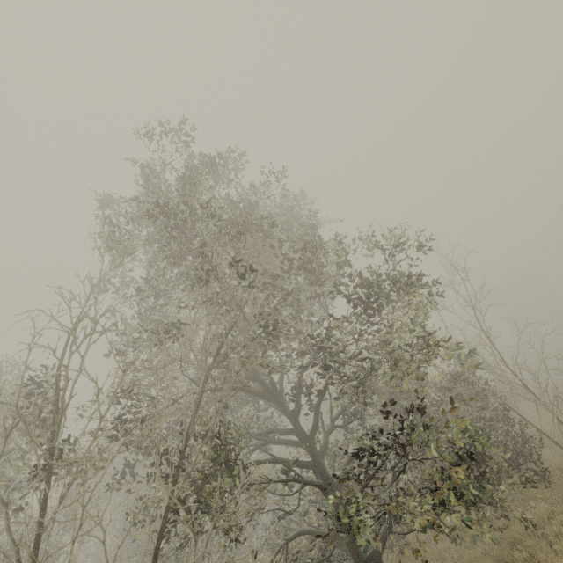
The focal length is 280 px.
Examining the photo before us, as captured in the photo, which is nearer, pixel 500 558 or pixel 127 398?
pixel 127 398

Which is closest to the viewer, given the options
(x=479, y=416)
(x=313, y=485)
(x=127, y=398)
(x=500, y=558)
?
(x=127, y=398)

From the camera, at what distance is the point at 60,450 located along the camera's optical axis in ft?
16.5

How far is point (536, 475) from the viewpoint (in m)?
9.95

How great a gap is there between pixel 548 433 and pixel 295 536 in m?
15.8

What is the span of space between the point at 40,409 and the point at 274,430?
642 centimetres

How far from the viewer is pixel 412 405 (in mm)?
5215

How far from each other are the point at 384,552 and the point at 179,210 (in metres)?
15.7

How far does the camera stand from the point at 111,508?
18875mm

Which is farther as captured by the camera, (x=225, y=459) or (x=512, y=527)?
(x=512, y=527)

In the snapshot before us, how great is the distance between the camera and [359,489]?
22.2ft

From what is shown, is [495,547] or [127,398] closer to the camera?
[127,398]

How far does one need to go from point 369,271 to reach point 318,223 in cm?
496

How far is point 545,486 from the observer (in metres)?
10.4

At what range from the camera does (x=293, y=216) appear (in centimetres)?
1104

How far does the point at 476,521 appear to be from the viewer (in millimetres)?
6973

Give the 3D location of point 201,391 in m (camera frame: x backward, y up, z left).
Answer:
(-5.10, -1.98, 1.44)

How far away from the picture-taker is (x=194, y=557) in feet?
13.4

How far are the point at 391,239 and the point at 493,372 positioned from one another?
9240 millimetres

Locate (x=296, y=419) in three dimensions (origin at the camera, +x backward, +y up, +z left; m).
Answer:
(-8.95, -4.38, -0.49)

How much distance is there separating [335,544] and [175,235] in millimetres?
9544

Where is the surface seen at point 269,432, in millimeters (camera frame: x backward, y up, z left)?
(-9578, -5133, 404)

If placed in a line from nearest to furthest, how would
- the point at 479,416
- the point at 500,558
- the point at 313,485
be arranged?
the point at 313,485 → the point at 500,558 → the point at 479,416
